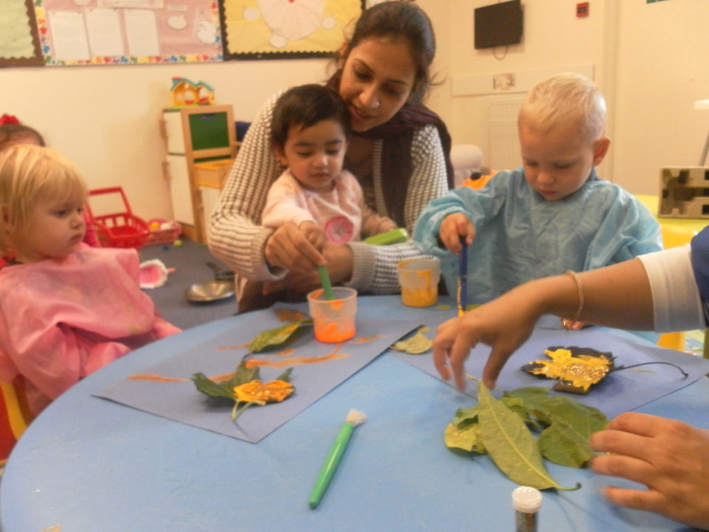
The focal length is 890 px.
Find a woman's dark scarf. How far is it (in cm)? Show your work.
Position in the image: (402, 150)
Edge pixels: (341, 72), (405, 226)
Size in pixels = sqrt((405 - 341)^2 + (226 - 72)^2) = 167 px
Physical size ≈ 33.0 cm
Depth = focal length * physical size / size in pixels = 890 * 33.0 / 167 = 175.9 cm
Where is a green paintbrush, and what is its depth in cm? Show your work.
Position in the image: (335, 455)
Edge pixels: (310, 506), (358, 410)
Size in pixels = sqrt((358 - 310)^2 + (506 - 410)^2) = 107 px
Physical size ≈ 12.9 cm
Depth = focal length * physical size / size in pixels = 890 * 12.9 / 107 = 107.3 cm
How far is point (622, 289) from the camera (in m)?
1.168
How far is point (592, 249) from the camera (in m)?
1.457
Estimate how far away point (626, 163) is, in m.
3.491
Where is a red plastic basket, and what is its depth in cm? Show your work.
Position in the image: (118, 224)
Edge pixels: (89, 190), (140, 248)
Size in pixels = sqrt((140 - 89)^2 + (248 - 190)^2) = 77 px
Physical size ≈ 30.1 cm
Depth = focal length * physical size / size in pixels = 890 * 30.1 / 77 = 347.9 cm
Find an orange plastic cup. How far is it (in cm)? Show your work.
Position in the image: (333, 314)
Edge pixels: (333, 343), (334, 287)
Size in pixels = sqrt((334 - 333)^2 + (343 - 287)^2) = 56 px
Physical size ≈ 8.5 cm
Depth = focal length * physical size / size in pixels = 890 * 8.5 / 56 = 135.1 cm
